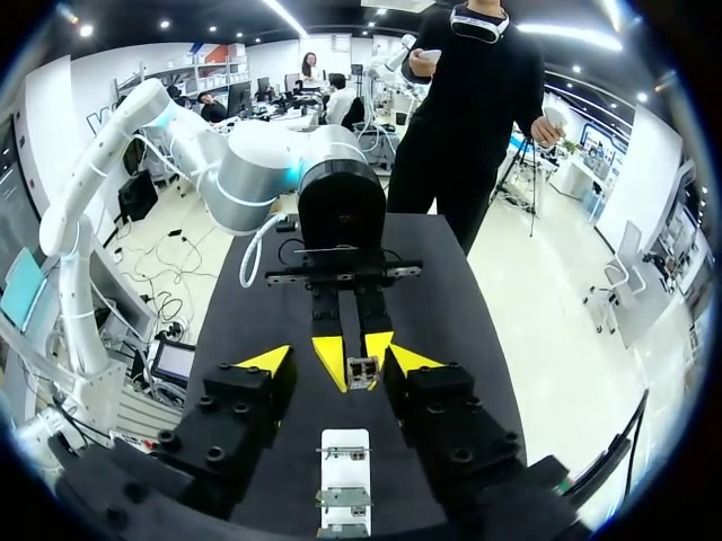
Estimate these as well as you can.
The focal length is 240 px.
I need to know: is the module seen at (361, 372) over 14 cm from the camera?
No.
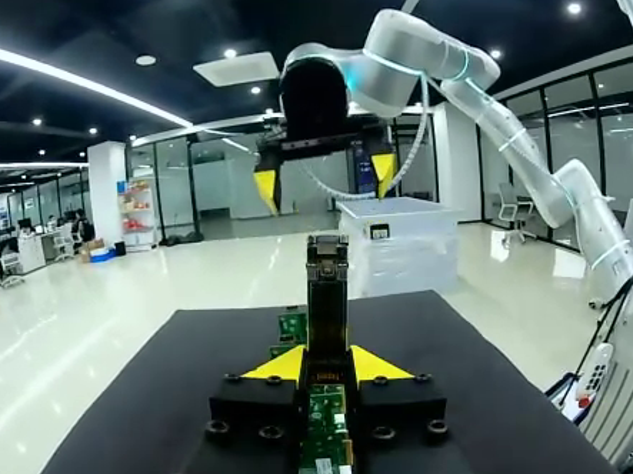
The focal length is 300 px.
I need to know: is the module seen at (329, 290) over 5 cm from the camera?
Yes.
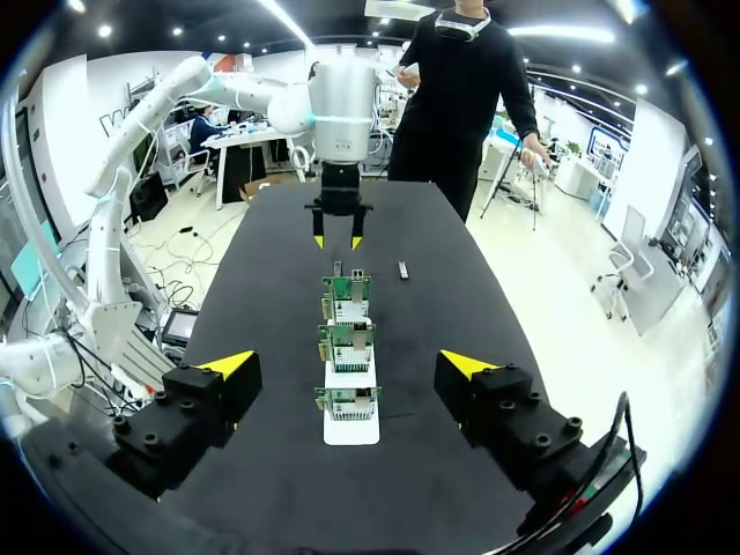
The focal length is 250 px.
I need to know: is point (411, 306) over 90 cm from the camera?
No.
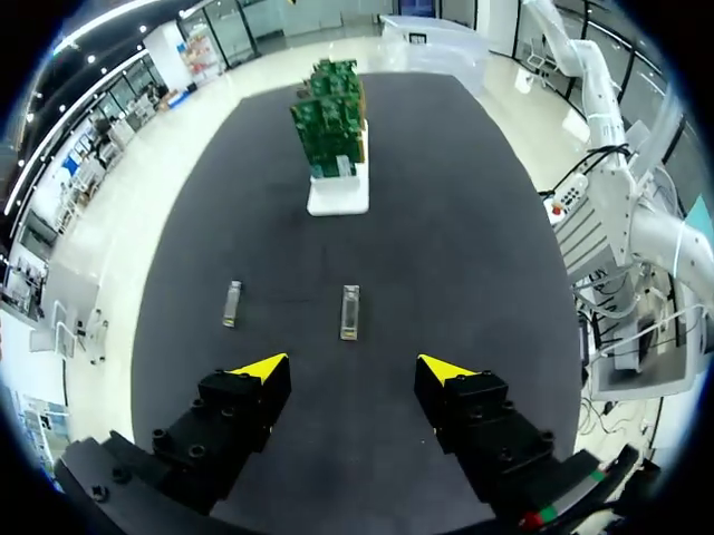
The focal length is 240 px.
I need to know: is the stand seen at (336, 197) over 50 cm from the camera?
No.
